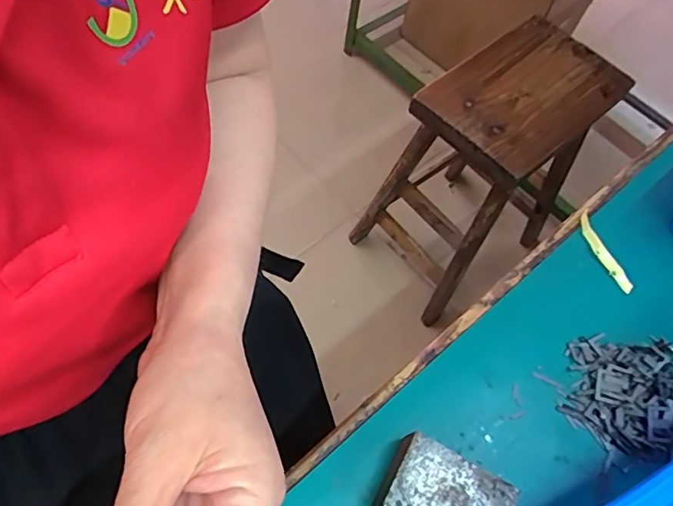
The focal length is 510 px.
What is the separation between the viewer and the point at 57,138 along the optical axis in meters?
0.169

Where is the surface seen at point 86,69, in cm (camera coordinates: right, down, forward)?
(-8.4, -6.0, 17.2)

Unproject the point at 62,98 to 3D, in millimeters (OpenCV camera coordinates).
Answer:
(-90, -50, 167)

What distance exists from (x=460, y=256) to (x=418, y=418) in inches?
27.55

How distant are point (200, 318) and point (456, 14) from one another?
50.32 inches

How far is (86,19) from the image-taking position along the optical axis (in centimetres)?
16.9

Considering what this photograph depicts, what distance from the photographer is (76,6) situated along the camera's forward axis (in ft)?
0.546

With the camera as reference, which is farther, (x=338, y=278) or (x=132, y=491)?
(x=338, y=278)

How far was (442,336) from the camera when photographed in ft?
1.023

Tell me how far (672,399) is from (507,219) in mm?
934

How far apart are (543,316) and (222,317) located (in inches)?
8.02

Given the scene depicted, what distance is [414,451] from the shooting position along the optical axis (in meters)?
0.245

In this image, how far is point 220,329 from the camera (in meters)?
0.217

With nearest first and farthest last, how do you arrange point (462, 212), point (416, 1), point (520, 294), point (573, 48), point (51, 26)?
point (51, 26)
point (520, 294)
point (573, 48)
point (462, 212)
point (416, 1)

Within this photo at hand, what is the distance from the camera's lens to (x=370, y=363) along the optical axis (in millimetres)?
1073

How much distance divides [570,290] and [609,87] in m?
0.628

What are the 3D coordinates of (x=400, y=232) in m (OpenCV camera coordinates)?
(0.127, -0.036, 1.078)

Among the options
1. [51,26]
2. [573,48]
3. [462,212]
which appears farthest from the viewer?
[462,212]

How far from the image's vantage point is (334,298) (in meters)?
1.133

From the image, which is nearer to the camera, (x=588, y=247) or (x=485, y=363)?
(x=485, y=363)

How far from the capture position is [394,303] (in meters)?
1.127

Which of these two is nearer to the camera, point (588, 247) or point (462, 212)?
point (588, 247)

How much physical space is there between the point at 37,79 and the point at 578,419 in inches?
11.86
